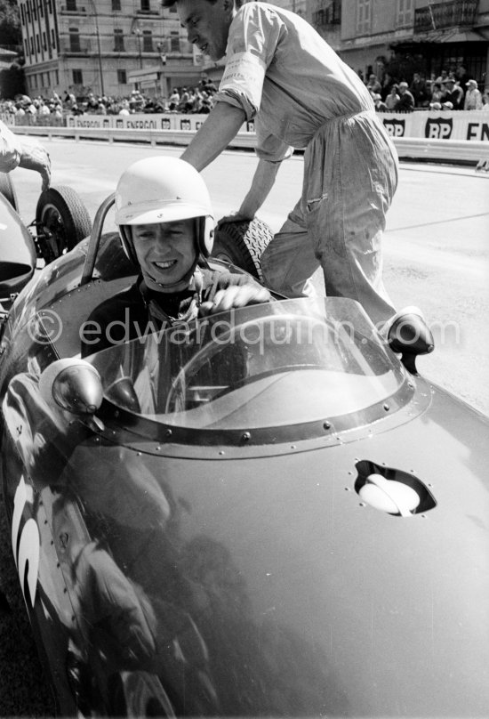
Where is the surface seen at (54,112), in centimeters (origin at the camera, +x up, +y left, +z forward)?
(1393, 1071, 3812)

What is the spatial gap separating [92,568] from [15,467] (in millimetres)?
671

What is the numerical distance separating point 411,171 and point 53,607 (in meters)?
12.9

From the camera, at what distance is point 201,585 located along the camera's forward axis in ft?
4.57

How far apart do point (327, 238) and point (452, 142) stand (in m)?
11.7

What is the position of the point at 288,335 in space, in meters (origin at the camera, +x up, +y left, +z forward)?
(0.07, -0.13, 1.97)

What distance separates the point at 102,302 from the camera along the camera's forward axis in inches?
101

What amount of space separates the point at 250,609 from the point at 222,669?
13cm

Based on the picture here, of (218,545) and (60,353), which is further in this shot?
(60,353)

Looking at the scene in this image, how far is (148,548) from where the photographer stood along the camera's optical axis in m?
1.50

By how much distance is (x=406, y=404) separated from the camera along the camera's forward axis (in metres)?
1.95

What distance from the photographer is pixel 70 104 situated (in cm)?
4466

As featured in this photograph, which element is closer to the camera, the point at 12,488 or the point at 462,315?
the point at 12,488

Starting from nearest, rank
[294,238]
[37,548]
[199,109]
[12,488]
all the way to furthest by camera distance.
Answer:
[37,548], [12,488], [294,238], [199,109]

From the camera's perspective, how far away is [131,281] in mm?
2896

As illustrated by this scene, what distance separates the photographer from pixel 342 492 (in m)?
1.58

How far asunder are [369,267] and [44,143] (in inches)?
1074

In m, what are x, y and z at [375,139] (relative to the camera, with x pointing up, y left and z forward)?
(0.96, -0.57, 2.93)

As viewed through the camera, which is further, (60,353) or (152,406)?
(60,353)

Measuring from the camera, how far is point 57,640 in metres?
1.53

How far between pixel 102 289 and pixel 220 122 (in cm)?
83

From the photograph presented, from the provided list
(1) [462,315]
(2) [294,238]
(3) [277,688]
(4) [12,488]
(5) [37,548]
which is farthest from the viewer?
(1) [462,315]

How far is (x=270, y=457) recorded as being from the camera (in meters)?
1.69
